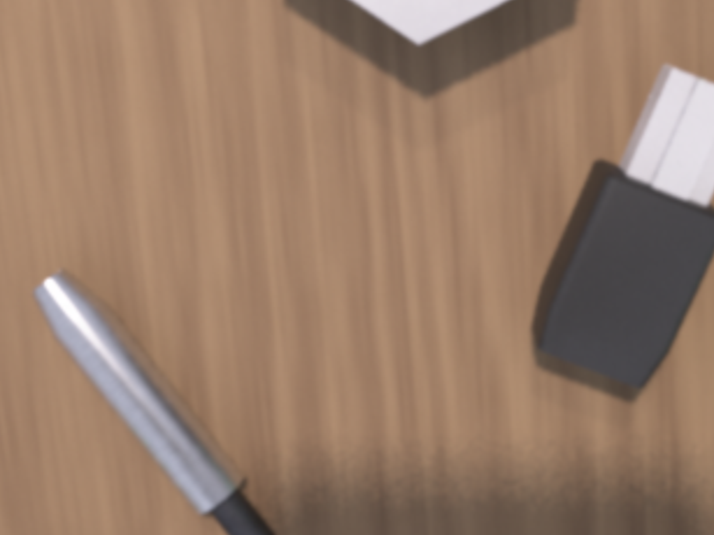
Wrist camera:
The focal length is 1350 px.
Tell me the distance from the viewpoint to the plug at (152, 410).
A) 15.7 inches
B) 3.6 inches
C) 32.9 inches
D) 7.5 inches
D) 7.5 inches
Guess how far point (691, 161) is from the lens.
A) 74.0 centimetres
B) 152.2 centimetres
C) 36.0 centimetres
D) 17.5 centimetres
D) 17.5 centimetres
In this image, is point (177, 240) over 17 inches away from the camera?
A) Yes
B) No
B) No
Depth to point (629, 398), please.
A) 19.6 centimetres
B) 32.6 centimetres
A) 19.6 centimetres
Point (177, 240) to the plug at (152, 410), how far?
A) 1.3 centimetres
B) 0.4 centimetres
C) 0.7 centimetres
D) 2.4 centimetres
D) 2.4 centimetres
